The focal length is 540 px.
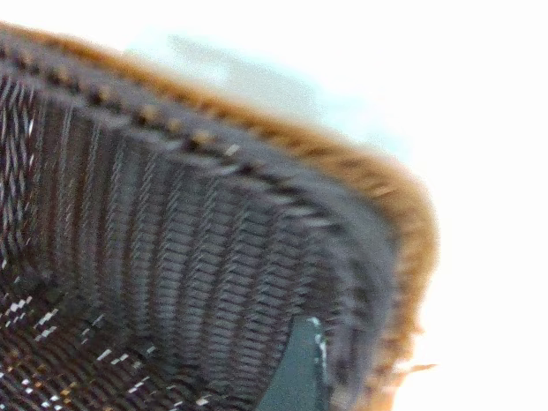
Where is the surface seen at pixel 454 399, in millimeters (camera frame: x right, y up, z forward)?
(107, -116, 322)

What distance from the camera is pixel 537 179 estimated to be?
0.285 m

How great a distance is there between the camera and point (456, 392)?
0.321 meters

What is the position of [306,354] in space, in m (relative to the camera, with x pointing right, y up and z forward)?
(0.006, -0.029, 0.106)

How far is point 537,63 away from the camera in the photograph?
0.905ft

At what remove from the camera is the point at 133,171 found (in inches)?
13.18

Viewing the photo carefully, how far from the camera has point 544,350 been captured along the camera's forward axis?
0.989 feet

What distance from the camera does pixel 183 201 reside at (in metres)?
0.324

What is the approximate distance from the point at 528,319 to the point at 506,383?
4.0 centimetres

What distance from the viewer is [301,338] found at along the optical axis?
0.113 meters

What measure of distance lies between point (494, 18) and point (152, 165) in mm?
205

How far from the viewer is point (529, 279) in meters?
0.298

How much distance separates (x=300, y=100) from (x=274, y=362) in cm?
15.7

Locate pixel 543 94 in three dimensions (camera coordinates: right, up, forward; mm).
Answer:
(137, 56, 277)

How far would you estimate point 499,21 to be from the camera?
0.915ft
